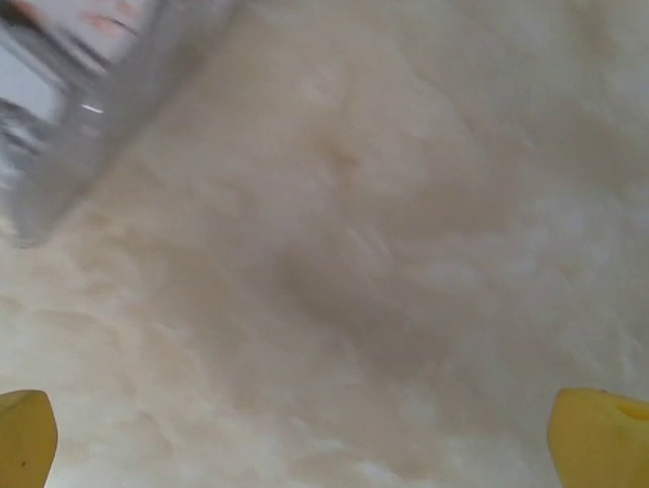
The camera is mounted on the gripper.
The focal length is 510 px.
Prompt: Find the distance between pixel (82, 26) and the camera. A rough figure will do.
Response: roughly 0.13 meters

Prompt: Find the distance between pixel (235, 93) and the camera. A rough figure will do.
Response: roughly 0.18 meters

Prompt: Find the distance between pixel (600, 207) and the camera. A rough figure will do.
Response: roughly 0.22 meters

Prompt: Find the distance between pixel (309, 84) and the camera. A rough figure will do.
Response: roughly 0.19 meters

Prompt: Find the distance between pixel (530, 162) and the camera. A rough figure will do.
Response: roughly 0.21 meters

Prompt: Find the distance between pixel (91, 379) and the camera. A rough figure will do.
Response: roughly 0.17 meters

